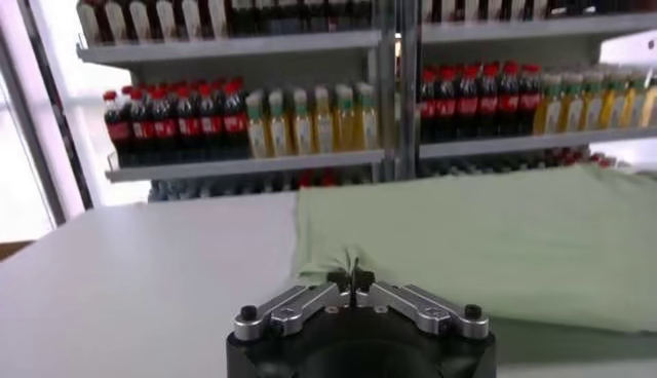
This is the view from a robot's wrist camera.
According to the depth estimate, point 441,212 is 46.6 cm from the camera.
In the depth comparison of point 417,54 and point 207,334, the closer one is point 207,334.
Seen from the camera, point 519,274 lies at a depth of 32.8 cm.
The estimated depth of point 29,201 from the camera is 176.9 cm.
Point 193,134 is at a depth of 105.2 cm.
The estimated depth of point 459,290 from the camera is 31.0 cm.
